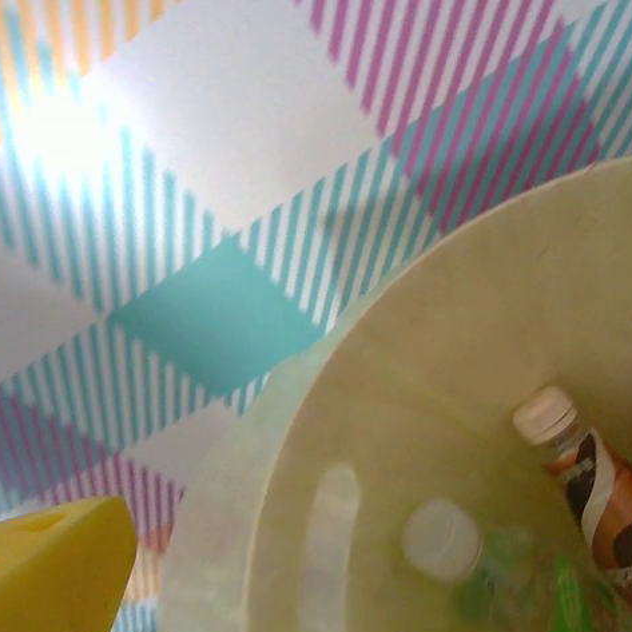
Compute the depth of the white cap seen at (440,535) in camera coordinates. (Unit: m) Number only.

0.235

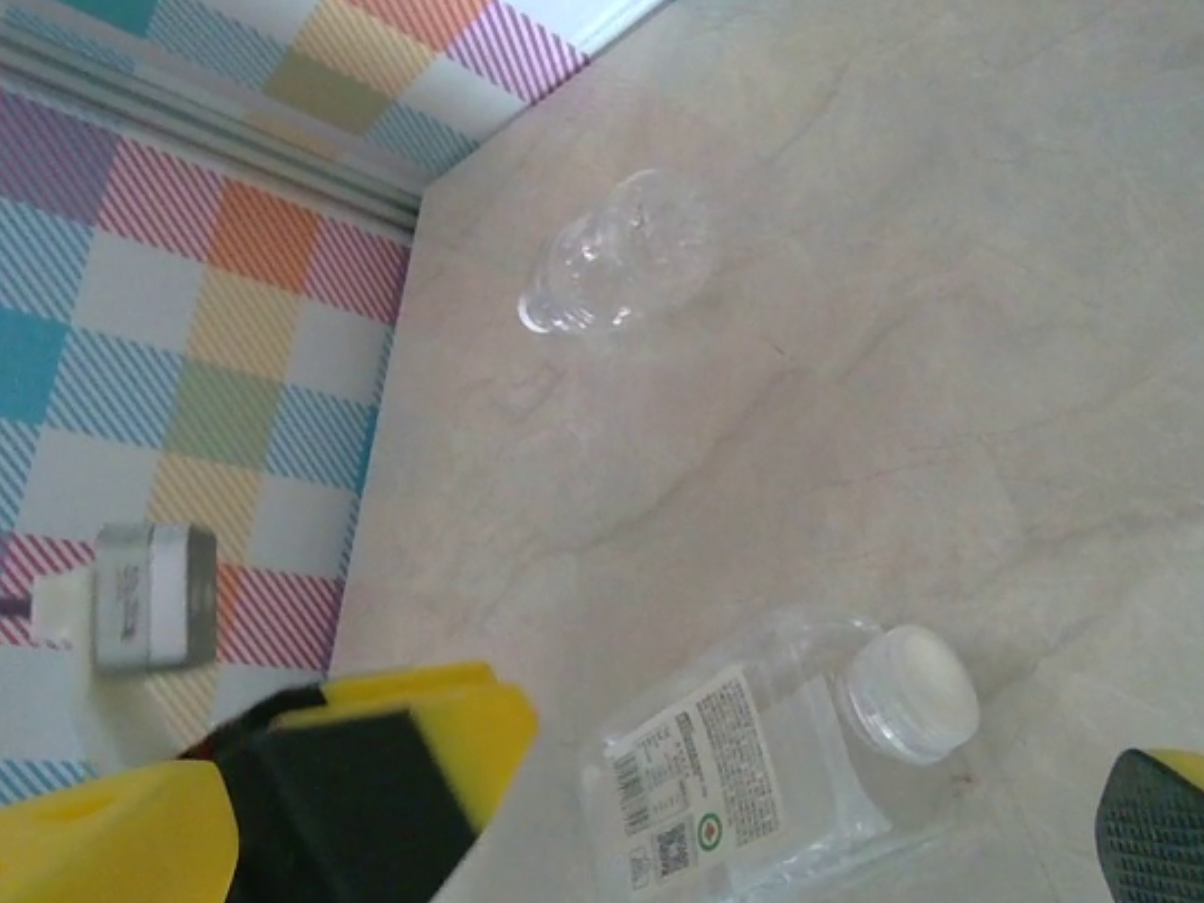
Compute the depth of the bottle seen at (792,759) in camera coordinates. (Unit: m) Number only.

0.284

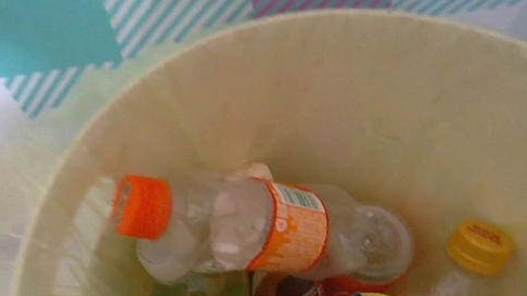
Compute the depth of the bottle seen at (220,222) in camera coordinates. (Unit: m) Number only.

0.227

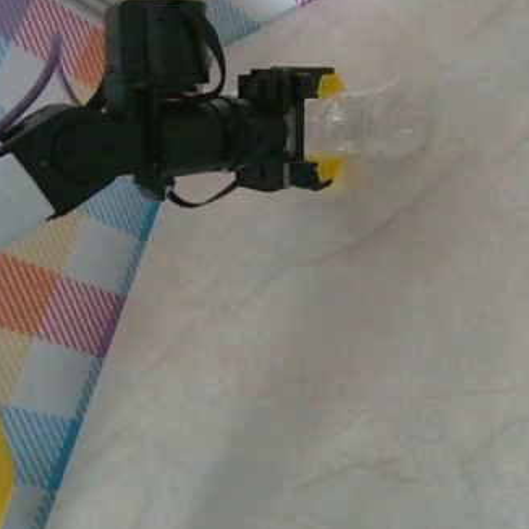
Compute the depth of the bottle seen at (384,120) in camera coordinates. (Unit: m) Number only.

0.517

